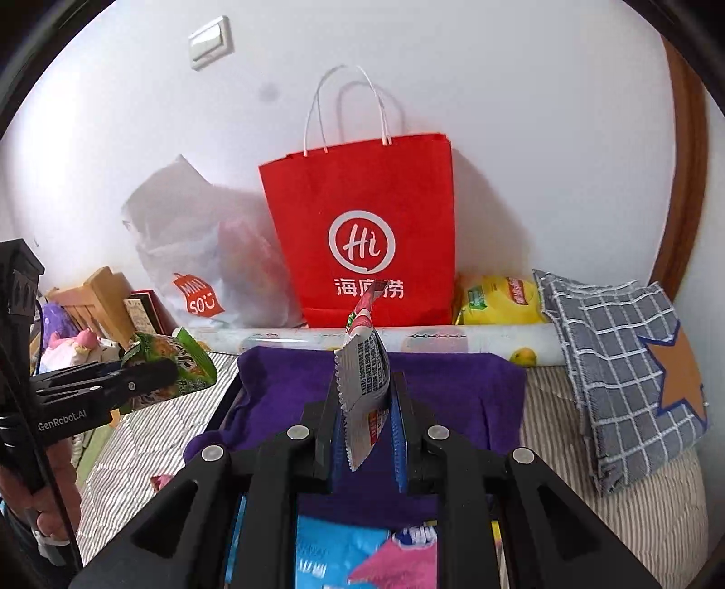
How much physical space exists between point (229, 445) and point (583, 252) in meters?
0.604

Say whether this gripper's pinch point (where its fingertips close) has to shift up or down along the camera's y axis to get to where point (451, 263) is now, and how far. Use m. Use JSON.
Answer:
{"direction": "up", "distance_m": 0.090}

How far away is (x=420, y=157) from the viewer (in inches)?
9.77

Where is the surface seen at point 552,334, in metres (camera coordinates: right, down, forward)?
(0.245, 0.034, 0.313)

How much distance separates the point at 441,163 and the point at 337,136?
18.4 centimetres

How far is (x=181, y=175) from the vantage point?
298 mm

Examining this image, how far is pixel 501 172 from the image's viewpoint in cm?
33.4

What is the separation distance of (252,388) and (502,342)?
0.331 metres

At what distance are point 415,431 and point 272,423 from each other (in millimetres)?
286

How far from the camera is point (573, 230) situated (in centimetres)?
35.5

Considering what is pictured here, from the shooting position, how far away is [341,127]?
13.15 inches

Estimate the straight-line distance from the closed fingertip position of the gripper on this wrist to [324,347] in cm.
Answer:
24.1

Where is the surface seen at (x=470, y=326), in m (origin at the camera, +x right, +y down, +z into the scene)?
(0.134, 0.023, 0.348)

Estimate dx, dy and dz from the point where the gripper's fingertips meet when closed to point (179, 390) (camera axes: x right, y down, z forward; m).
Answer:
(-0.131, 0.020, 0.025)

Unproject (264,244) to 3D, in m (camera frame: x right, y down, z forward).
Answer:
(-0.169, -0.104, 0.427)

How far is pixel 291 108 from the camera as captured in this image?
12.64 inches

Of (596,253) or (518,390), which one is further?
(596,253)

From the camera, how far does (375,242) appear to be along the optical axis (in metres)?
0.327

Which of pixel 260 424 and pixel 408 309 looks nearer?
pixel 260 424

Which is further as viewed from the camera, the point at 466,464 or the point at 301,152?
the point at 301,152

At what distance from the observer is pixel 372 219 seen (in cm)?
31.0

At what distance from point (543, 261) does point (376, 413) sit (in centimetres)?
43.6

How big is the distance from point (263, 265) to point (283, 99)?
0.262m

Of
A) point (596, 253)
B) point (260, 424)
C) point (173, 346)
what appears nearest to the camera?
point (173, 346)

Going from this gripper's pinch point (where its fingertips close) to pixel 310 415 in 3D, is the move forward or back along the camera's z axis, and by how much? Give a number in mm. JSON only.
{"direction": "back", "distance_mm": 43}

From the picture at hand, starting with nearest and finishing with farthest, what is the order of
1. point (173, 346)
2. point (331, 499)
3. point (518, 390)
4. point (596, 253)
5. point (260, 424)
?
point (173, 346) < point (331, 499) < point (518, 390) < point (260, 424) < point (596, 253)

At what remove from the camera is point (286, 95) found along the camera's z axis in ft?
1.009
